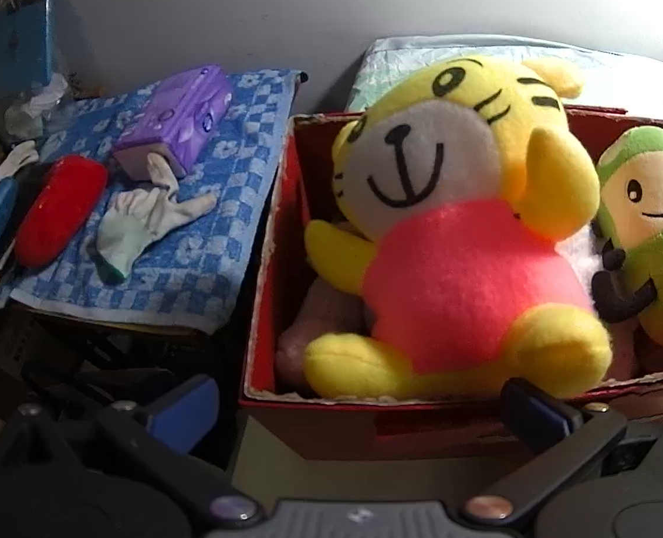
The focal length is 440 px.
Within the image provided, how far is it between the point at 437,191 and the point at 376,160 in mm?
33

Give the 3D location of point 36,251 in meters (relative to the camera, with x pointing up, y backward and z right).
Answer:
(0.020, -0.405, -0.329)

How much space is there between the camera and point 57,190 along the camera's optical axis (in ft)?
1.39

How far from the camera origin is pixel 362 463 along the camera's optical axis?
0.26 metres

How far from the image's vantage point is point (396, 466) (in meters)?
0.26

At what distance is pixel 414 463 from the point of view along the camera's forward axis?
0.26 m

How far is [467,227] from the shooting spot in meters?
0.16

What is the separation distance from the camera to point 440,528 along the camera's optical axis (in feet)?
0.17

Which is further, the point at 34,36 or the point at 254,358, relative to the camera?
the point at 34,36

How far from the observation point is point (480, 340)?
147 mm

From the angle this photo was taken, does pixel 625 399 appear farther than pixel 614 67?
No

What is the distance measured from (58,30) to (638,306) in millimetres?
938

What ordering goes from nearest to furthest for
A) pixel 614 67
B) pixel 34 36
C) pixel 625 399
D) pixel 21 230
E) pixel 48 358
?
pixel 625 399, pixel 21 230, pixel 614 67, pixel 34 36, pixel 48 358

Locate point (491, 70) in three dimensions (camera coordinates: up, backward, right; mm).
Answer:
(88, -168, 69)

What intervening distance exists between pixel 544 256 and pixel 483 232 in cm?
2.5

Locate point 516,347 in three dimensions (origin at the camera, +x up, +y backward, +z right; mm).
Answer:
(-27, -139, 63)

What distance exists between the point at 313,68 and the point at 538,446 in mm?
673

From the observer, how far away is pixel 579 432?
7.7 centimetres

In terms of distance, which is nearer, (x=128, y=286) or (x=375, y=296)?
(x=375, y=296)

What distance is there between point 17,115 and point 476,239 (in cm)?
83.4

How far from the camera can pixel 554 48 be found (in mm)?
502

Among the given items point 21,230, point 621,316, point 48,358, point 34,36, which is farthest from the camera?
point 48,358

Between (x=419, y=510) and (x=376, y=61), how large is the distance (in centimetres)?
57.5
